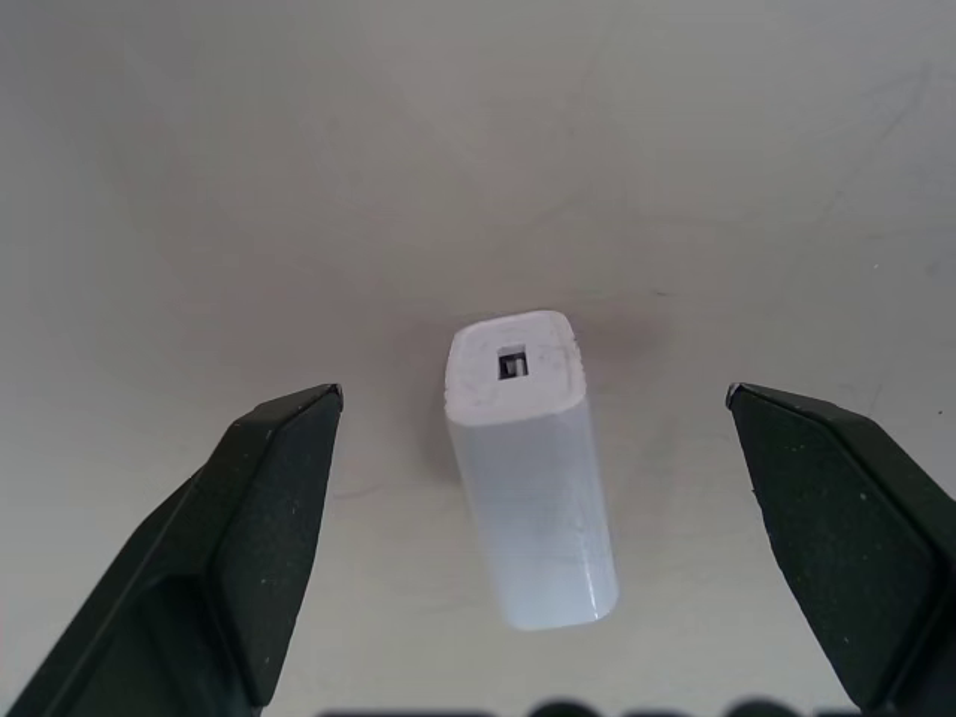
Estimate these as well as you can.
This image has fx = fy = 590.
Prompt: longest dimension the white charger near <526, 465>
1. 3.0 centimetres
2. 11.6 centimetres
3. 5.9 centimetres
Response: 3

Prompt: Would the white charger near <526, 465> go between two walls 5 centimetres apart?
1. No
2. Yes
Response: 2

